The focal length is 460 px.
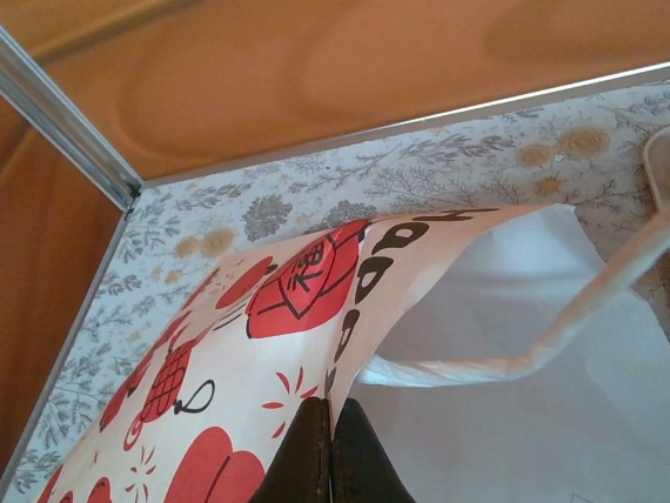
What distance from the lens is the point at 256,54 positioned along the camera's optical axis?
48.2cm

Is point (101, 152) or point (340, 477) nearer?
point (340, 477)

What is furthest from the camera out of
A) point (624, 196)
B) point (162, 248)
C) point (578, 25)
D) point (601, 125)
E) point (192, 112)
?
point (192, 112)

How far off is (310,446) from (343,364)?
3.3cm

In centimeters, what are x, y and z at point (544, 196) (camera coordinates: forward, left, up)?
(37.9, -17.1, 4.4)

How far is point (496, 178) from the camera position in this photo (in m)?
0.408

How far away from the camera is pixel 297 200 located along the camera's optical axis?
0.480 metres

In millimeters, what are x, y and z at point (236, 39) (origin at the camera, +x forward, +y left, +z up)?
(471, 101, 218)

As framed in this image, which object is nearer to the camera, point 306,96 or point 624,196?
point 624,196

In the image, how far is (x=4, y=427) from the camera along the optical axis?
45.6cm

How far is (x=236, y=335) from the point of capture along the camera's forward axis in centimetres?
16.3

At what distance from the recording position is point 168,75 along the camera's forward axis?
0.512m

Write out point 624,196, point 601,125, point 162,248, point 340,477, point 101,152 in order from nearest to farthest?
point 340,477 → point 624,196 → point 601,125 → point 162,248 → point 101,152

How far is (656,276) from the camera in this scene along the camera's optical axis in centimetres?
31.0

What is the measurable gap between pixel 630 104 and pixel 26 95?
625mm

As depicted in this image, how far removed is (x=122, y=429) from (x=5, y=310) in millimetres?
389

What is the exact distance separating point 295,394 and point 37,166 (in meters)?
0.556

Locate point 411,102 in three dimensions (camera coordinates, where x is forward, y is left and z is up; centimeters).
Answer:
(50.8, -8.4, 16.3)

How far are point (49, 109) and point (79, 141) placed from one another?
50 mm

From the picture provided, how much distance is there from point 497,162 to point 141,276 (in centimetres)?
38.2

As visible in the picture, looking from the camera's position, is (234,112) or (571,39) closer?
(571,39)

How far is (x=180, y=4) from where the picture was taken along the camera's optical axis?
44.6 cm

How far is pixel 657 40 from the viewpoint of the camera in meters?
0.432
